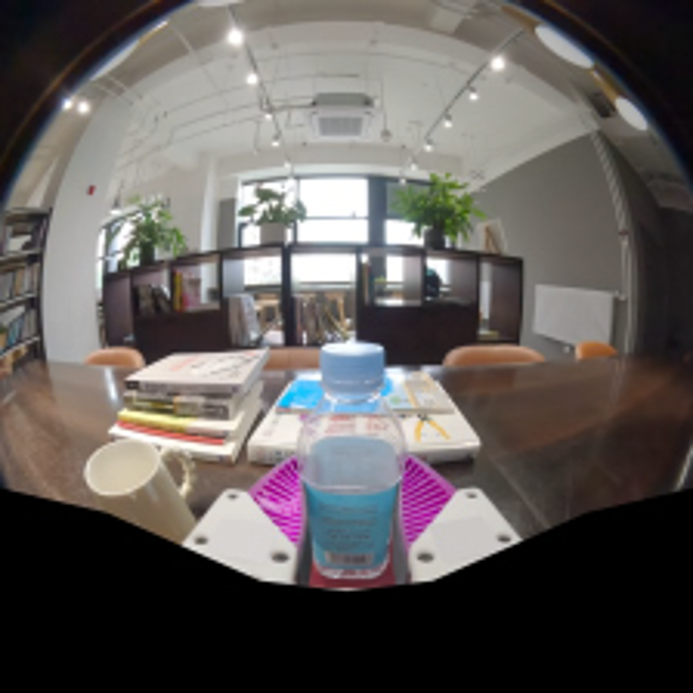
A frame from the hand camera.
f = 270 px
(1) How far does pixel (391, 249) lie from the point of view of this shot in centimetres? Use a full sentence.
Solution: The depth of pixel (391, 249) is 141 centimetres.
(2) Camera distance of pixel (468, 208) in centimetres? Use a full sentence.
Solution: In this image, the depth of pixel (468, 208) is roughly 140 centimetres.
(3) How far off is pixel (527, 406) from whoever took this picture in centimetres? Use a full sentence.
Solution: Pixel (527, 406) lies at roughly 42 centimetres from the camera.
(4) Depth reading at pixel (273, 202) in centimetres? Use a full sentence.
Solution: The range from the camera to pixel (273, 202) is 154 centimetres.
